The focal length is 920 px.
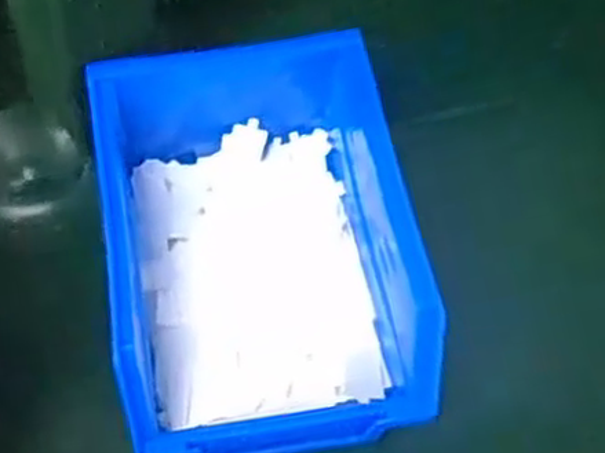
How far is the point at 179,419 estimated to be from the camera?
34.0cm

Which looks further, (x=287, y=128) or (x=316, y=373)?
(x=287, y=128)

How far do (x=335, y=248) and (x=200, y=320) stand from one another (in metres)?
0.061

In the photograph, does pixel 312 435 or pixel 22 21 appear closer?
pixel 312 435

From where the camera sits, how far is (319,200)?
0.379 m

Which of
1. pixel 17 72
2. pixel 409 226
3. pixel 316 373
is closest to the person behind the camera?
pixel 409 226

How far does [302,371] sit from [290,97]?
0.373 ft

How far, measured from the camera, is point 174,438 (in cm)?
31.2

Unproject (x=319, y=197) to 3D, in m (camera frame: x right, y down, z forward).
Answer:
(0.006, -0.012, 0.380)

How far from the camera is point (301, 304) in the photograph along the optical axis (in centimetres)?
36.4

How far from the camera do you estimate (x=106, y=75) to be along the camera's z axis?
0.333 meters

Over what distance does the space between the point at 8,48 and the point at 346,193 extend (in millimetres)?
158

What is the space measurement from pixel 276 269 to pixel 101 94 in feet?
0.323

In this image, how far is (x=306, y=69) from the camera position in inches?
14.92

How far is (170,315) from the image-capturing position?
1.166 feet

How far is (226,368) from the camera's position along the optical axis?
351 millimetres

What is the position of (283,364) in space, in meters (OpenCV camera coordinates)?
(-0.008, 0.052, 0.354)

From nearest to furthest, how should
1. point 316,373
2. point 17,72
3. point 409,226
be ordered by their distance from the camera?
point 409,226 → point 316,373 → point 17,72

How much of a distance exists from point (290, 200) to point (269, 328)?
5.4 cm

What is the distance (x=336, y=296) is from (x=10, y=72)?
170 millimetres

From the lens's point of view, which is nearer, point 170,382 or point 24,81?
point 170,382

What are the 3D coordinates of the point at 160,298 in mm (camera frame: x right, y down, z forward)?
(-56, 28, 357)

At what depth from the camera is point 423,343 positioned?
317 mm
